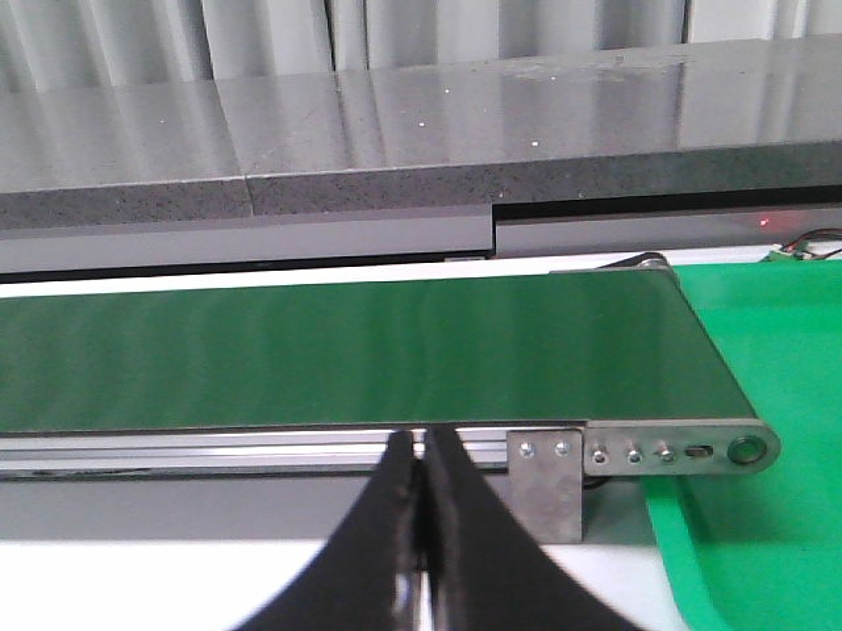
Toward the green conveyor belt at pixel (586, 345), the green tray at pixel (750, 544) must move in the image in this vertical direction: up.
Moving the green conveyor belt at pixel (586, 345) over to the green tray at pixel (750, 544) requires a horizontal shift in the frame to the right.
